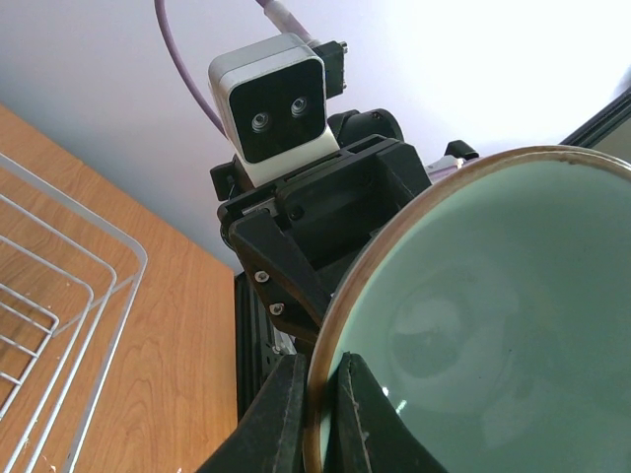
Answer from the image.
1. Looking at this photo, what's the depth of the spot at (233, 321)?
64.3 centimetres.
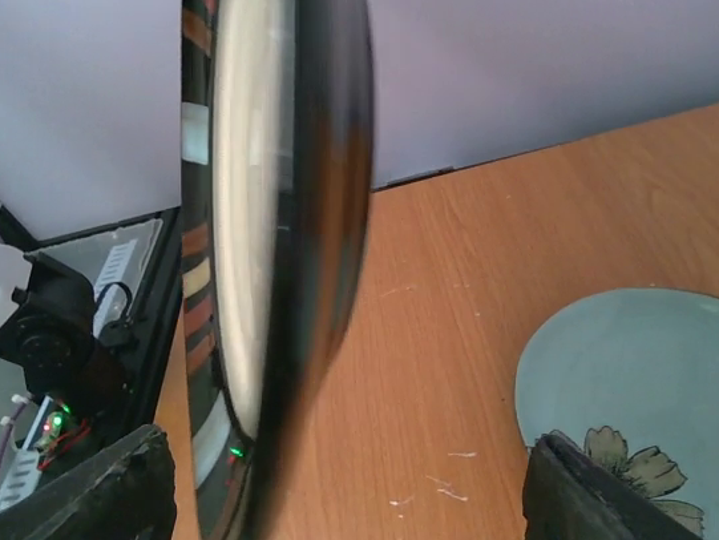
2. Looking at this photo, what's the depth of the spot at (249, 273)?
19.0 centimetres.
